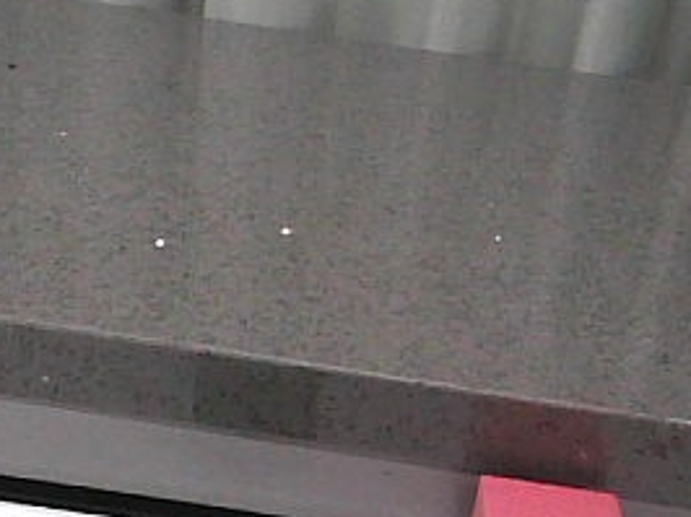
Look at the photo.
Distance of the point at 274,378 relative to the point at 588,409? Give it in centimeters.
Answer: 13.9 centimeters
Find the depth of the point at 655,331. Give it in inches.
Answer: 25.4 inches
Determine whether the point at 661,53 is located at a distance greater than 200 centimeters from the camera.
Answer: no
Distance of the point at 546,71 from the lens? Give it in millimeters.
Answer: 1125 millimeters
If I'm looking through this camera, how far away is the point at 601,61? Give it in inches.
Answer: 45.3 inches
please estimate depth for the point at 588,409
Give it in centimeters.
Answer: 56.2 centimeters
